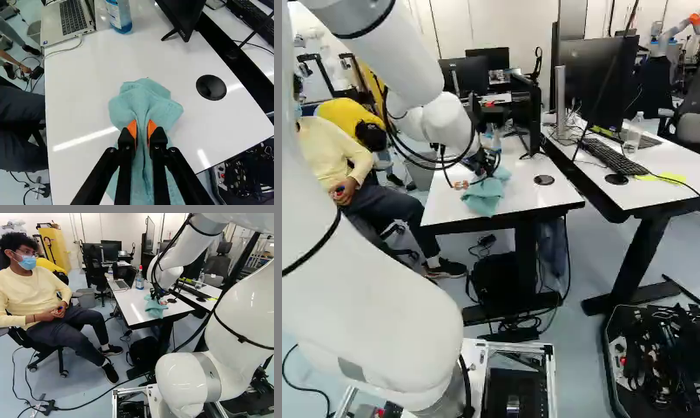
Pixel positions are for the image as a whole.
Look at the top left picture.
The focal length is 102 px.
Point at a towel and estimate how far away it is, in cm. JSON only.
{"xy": [164, 112], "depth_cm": 18.9}
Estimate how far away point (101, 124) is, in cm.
28.1
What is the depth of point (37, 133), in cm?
89.0
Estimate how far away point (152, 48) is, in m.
0.374
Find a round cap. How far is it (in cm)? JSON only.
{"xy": [211, 87], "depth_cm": 30.8}
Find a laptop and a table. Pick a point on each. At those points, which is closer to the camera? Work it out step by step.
Laptop: at (74, 18), depth ≈ 42.8 cm
Table: at (85, 102), depth ≈ 30.5 cm
Comparison: 30.5 < 42.8
Closer to the camera: table
